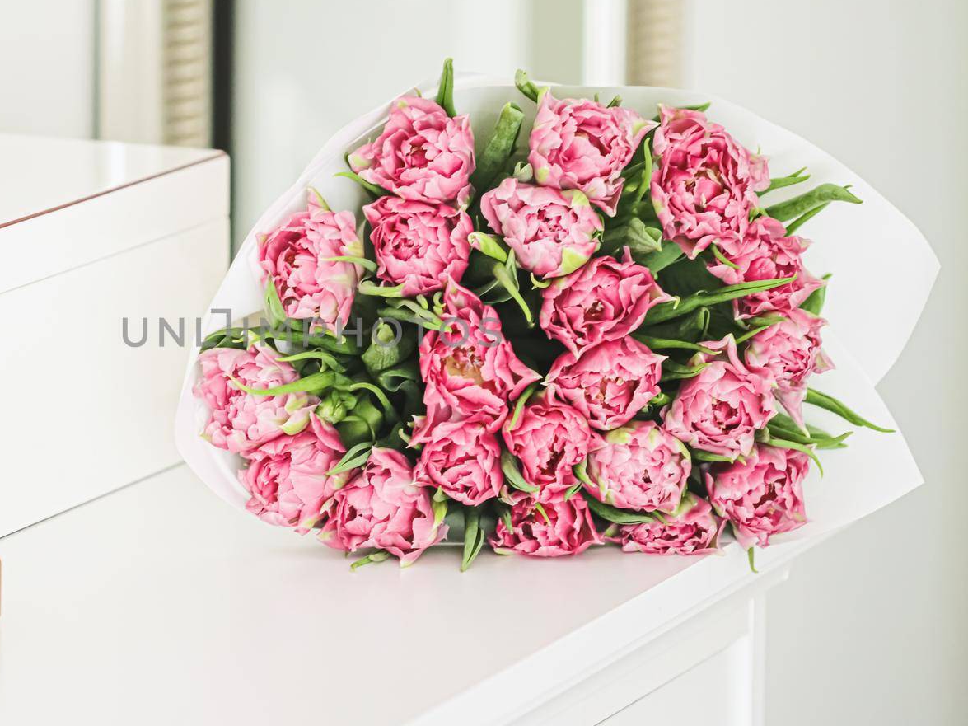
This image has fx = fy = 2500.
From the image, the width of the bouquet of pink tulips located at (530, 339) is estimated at 0.29 m.
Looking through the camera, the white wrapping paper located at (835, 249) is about 1.27 m away.
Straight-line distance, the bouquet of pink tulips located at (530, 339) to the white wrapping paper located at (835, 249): 0.18 m.
